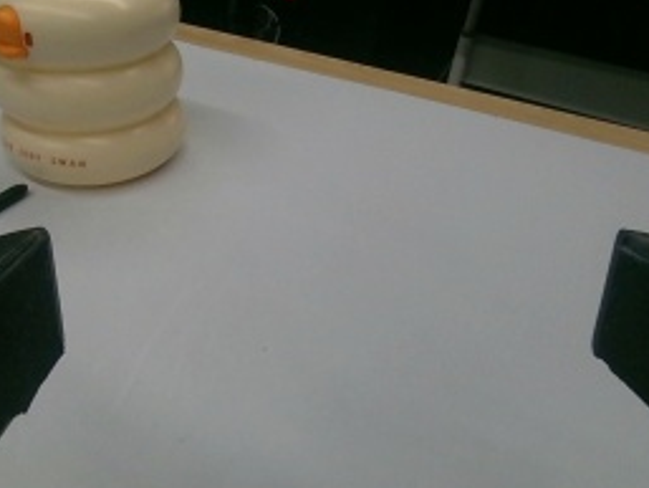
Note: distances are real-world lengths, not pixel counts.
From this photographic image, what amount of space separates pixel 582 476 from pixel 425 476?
0.052m

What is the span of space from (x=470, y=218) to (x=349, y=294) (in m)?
0.093

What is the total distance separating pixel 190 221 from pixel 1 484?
0.470 feet

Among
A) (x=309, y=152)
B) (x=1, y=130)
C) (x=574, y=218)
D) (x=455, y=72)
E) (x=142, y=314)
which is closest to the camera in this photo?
(x=142, y=314)

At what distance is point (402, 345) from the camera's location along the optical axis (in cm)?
22.3

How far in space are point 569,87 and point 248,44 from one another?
128.7cm

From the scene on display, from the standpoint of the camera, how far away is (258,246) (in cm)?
26.1

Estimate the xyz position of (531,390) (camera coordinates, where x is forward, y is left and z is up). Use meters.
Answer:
(0.212, -0.077, -0.055)

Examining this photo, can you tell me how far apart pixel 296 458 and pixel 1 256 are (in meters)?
0.131

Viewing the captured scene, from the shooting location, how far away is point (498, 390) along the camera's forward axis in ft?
0.691

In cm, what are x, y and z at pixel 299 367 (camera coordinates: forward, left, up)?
(20.8, 1.0, -4.7)

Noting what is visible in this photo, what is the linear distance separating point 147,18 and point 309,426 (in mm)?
195

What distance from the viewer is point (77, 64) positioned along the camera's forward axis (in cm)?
24.0

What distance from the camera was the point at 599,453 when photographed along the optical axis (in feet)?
0.637

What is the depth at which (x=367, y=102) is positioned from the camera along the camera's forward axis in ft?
1.323

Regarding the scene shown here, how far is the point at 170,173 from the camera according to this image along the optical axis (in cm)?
30.4

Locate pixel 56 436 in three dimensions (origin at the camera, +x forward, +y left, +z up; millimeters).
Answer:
(174, 88, -63)

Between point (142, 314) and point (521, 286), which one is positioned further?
point (521, 286)

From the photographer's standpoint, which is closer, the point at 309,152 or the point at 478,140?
the point at 309,152

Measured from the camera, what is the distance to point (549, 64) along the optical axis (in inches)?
61.17

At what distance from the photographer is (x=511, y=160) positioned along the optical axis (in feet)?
1.159

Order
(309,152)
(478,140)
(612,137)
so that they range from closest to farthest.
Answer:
(309,152) → (478,140) → (612,137)

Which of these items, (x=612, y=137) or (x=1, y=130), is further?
(x=612, y=137)
